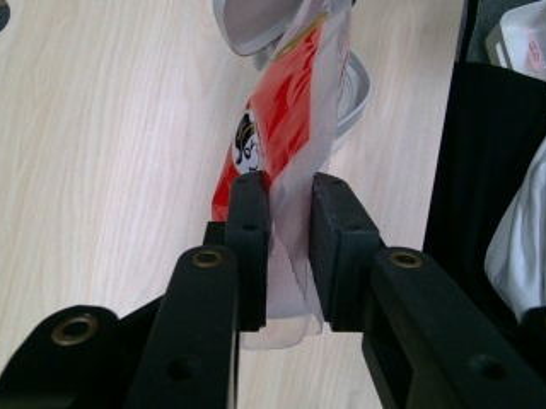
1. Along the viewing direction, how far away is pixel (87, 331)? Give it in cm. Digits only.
6.0
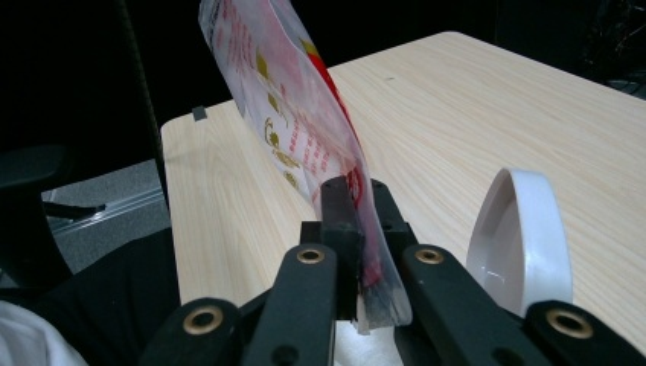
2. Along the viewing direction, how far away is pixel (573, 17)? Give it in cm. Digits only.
122.3
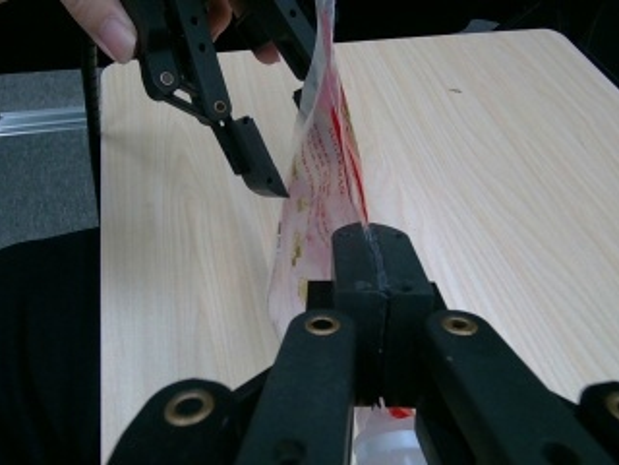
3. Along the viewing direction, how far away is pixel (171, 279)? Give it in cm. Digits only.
32.2
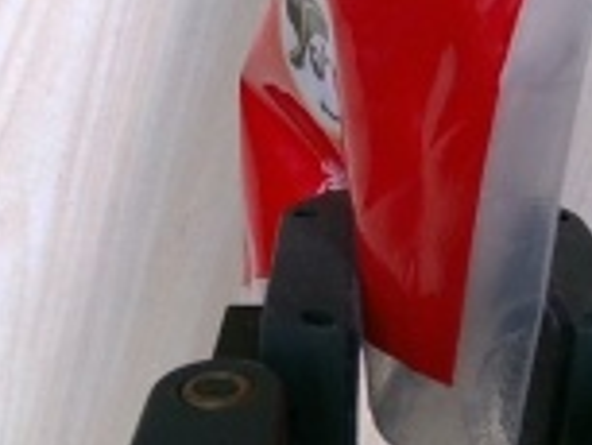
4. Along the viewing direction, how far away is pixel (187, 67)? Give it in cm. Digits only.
30.4
